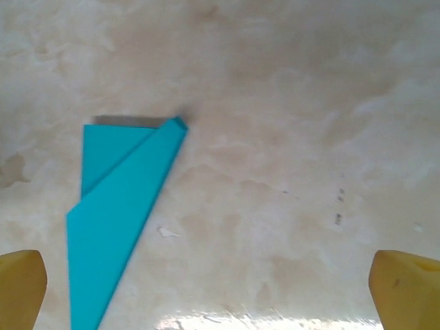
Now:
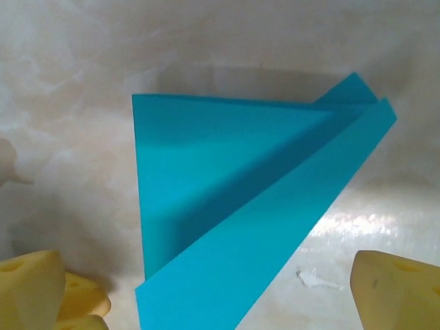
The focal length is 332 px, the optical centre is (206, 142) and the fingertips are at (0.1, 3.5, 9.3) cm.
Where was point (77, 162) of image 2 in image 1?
[55, 166]
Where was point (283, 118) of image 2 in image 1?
[142, 133]
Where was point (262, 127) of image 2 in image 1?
[134, 138]
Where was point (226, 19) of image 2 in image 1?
[128, 93]
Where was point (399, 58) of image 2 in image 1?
[193, 108]
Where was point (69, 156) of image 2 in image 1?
[51, 163]
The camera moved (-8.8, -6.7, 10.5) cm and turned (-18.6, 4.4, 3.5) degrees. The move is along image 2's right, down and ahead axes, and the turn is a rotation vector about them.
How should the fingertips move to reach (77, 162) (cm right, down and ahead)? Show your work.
Match in image 1: (55, 166)
Lens distortion: small
With the camera's turn undone = (55, 166) rotated by (18.6, -4.4, -3.5) degrees = (17, 66)
Disparity in y = 66 - 162 = -96 px
Pixels from centre = 66 - 142 = -76 px
Depth = (focal length × move down - pixels from centre × move ahead) / disparity = (332 × (-6.7) - (-76) × 10.5) / (-96) = (-2224.4 - (-798)) / (-96) = -1426.4 / (-96) = 14.9 cm
Right of the camera = (x - centre x) × depth / focal length = (77 - 206) × 14.9 / 332 = -5.8 cm
Down from the camera = (y - centre y) × depth / focal length = (162 - 142) × 14.9 / 332 = 0.9 cm
Offset = (right, down, depth) - fingertips = (-5.8, 0.9, 14.9) - (0.1, 3.5, 9.3) = (-5.9, -2.6, 5.6) cm
Would the fingertips close on that exact spot? no
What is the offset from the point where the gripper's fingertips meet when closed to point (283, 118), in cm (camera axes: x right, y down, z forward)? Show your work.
Match in image 1: (142, 133)
Lens distortion: small
With the camera's turn undone = (142, 133) rotated by (18.6, -4.4, -3.5) degrees = (106, 24)
Disparity in x = 106 - 283 = -177 px
Pixels from centre = 106 - 206 = -100 px
Depth = (focal length × move right - pixels from centre × move ahead) / disparity = (332 × (-8.8) - (-100) × 10.5) / (-177) = (-2921.6 - (-1050)) / (-177) = -1871.6 / (-177) = 10.6 cm
Right of the camera = (x - centre x) × depth / focal length = (283 - 206) × 10.6 / 332 = 2.5 cm
Down from the camera = (y - centre y) × depth / focal length = (118 - 142) × 10.6 / 332 = -0.8 cm
Offset = (right, down, depth) - fingertips = (2.5, -0.8, 10.6) - (0.1, 3.5, 9.3) = (2.4, -4.3, 1.3) cm
Would the fingertips close on that exact spot? no
